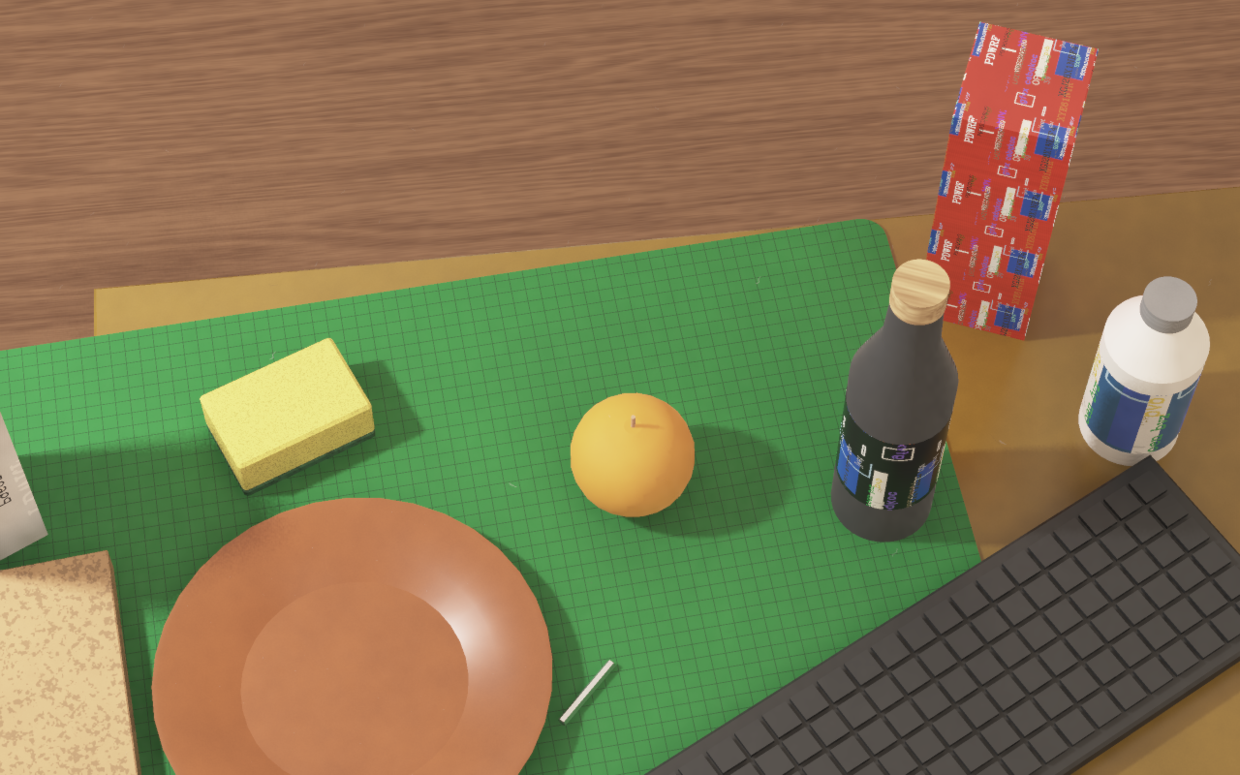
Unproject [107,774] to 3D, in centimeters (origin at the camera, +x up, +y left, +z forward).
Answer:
(-21.2, 28.2, 143.6)

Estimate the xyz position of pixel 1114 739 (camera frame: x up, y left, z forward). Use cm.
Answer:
(-19.7, -27.6, 146.2)

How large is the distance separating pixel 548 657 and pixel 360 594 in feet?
0.394

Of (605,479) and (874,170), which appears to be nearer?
(605,479)

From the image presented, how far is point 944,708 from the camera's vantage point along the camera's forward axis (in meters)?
1.466

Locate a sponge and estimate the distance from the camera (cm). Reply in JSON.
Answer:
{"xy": [288, 416], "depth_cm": 154.0}

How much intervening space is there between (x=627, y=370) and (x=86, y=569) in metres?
0.345

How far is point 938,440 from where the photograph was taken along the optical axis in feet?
4.769

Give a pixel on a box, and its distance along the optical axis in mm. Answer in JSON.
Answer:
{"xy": [1007, 173], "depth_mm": 1479}

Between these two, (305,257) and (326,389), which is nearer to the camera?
(326,389)

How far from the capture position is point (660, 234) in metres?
2.601

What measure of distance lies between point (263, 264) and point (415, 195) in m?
0.168

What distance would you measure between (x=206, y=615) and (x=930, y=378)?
17.14 inches

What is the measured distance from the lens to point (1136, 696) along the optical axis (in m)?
1.470

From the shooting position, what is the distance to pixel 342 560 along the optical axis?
1522mm

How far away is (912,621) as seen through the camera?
4.900 feet

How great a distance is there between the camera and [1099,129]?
2.671m

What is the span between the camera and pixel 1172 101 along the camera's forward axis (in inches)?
105.89

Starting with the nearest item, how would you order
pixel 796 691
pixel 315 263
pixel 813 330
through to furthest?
pixel 796 691, pixel 813 330, pixel 315 263
